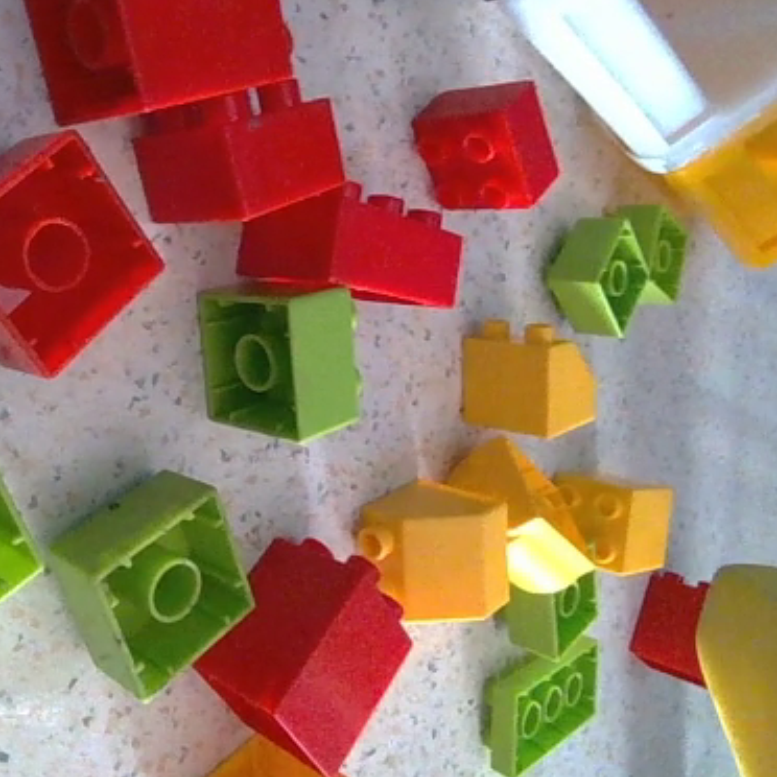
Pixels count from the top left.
Q1. Which direction, left or right, aligns the end effector with the green brick located at column 149, row 581?
A1. left

Q2. How far in front of the tool tip does the red brick located at column 305, row 650 sit along the approach axis, ignoring sideways offset? Answer in cm. Round it. Say it as you would aloud.
A2. six centimetres

Q3. please estimate depth for the green brick located at column 149, row 581
Answer in cm. Round it. Say it as you would aloud.
A3. sixteen centimetres

Q4. Give me the in-plane correction for aiming the gripper at the red brick located at column 305, row 650. Answer in cm. Round it. Say it as you would aloud.
A4. right zero centimetres, down eight centimetres

